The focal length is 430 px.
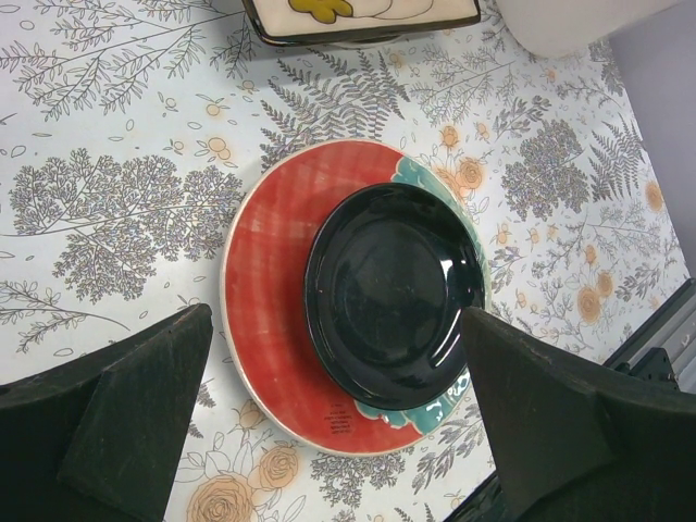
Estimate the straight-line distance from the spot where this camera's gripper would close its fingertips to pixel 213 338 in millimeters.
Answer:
143

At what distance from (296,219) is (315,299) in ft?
0.203

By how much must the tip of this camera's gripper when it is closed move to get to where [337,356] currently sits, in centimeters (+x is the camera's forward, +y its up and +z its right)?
(11.3, -3.8, 0.0)

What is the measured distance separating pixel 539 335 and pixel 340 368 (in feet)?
0.803

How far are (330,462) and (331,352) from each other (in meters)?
0.089

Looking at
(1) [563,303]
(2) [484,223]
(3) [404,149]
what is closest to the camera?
(3) [404,149]

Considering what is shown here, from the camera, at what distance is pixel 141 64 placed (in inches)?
10.42

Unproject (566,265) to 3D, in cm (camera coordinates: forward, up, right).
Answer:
(44.4, -0.1, 23.7)

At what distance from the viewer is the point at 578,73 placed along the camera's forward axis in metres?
0.501

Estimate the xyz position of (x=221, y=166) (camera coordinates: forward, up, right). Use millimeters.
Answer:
(281, 65, -78)

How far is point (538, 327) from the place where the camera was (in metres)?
0.411

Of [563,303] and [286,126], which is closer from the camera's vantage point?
[286,126]

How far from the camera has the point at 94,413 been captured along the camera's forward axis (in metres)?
0.080

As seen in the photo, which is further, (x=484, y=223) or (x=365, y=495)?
(x=484, y=223)

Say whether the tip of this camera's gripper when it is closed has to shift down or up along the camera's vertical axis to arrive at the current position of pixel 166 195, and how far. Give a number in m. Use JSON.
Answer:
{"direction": "up", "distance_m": 0.061}

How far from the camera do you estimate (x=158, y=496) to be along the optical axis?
108 millimetres

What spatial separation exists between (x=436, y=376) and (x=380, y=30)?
246mm

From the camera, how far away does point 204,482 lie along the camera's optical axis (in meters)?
0.252

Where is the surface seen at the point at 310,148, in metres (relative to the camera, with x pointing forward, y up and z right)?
(0.283, 0.077, -0.019)

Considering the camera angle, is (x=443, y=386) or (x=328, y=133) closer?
(x=443, y=386)

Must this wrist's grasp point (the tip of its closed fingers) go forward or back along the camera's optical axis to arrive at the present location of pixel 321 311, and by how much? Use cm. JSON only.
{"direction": "forward", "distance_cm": 10.9}

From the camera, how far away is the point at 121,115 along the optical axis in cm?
25.5

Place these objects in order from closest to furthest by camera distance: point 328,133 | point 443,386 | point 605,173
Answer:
point 443,386, point 328,133, point 605,173

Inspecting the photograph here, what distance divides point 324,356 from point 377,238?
8.9 cm

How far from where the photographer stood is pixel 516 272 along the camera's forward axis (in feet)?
1.329

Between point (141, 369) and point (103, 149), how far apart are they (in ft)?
0.654

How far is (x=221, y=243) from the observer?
0.275 m
